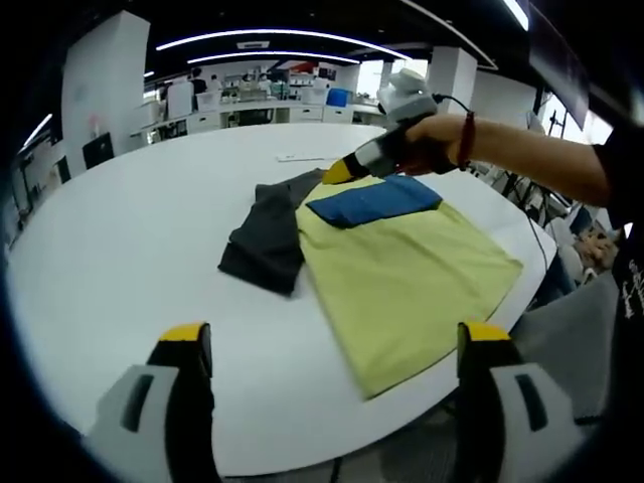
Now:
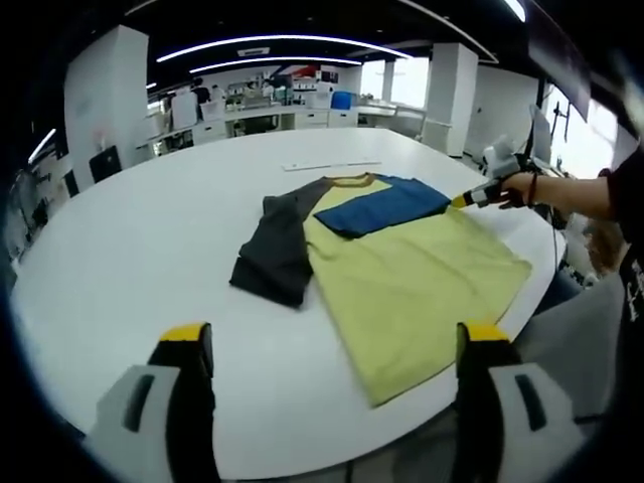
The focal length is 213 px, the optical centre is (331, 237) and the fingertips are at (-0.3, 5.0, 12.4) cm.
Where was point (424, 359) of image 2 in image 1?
[416, 351]
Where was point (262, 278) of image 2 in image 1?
[252, 264]
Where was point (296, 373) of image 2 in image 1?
[287, 364]
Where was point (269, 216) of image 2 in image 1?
[261, 204]
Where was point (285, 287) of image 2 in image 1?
[276, 273]
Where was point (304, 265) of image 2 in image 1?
[295, 252]
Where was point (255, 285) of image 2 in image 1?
[245, 271]
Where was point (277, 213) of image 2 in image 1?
[269, 201]
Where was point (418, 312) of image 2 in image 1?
[410, 304]
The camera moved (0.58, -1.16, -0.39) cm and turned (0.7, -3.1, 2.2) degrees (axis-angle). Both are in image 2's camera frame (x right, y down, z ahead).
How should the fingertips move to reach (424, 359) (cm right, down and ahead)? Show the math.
Match in image 1: (416, 351)
Lens distortion: too large to triangulate
Depth ≈ 17.9 cm
Right of the camera ≈ 9.6 cm
Down from the camera ≈ 12.7 cm
From the fingertips = (right, down, depth) - fingertips = (9.6, 12.7, 17.9) - (-0.3, 5.0, 12.4) = (9.9, 7.7, 5.5) cm
Between the fingers? no
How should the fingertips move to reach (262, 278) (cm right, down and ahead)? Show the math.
Match in image 1: (252, 264)
Lens distortion: small
Corrected for the turn = (252, 264) rotated by (-0.7, 3.1, -2.2) degrees = (266, 269)
Parallax in y = 269 - 278 = -9 px, too small to triangulate
Depth ≈ 25.0 cm
Right of the camera ≈ -8.6 cm
Down from the camera ≈ 5.0 cm
From the fingertips = (right, down, depth) - fingertips = (-8.6, 5.0, 25.0) - (-0.3, 5.0, 12.4) = (-8.3, 0.0, 12.6) cm
Between the fingers? no
